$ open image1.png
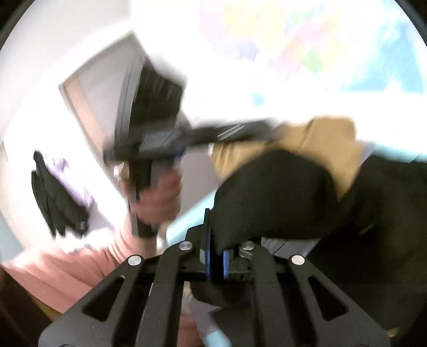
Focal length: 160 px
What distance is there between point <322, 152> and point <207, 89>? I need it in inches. 26.6 inches
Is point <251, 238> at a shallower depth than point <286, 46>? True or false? true
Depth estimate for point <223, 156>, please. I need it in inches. 21.5 inches
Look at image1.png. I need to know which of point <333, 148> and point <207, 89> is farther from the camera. point <207, 89>
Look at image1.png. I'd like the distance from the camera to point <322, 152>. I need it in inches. 9.8 inches
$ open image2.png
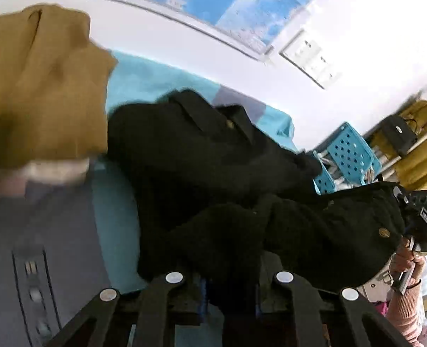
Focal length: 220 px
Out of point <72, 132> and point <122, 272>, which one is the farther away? point <122, 272>
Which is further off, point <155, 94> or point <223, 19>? point <155, 94>
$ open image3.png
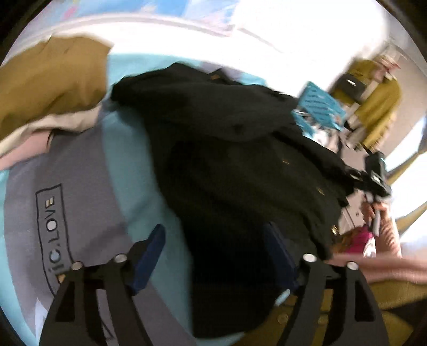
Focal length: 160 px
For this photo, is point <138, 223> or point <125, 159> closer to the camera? point <138, 223>
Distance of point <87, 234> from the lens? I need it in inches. 4.8 inches
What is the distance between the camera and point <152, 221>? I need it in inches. 6.1 inches
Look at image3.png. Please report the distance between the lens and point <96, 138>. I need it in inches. 6.9 inches
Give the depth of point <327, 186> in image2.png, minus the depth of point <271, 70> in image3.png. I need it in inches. 13.5 inches
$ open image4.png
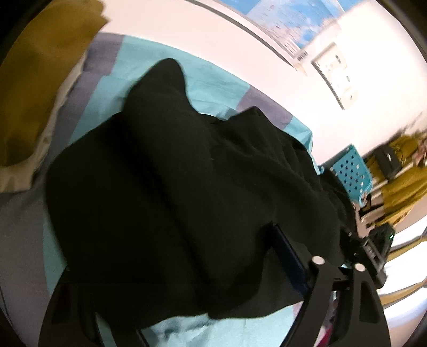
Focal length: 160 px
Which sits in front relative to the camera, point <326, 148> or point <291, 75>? point <291, 75>
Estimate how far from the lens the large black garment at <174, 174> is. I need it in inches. 3.6 inches
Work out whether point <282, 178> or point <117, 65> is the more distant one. point <117, 65>
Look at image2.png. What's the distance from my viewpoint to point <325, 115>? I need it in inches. 28.5 inches
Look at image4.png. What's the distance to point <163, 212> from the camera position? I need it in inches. 3.5 inches
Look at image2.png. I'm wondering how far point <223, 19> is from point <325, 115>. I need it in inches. 22.3 inches
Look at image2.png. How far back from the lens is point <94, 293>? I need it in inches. 6.5 inches
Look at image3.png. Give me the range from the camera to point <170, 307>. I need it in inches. 4.5 inches
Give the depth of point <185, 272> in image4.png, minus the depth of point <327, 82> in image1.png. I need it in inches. -7.2 inches
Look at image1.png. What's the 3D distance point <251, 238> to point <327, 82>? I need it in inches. 15.1 inches
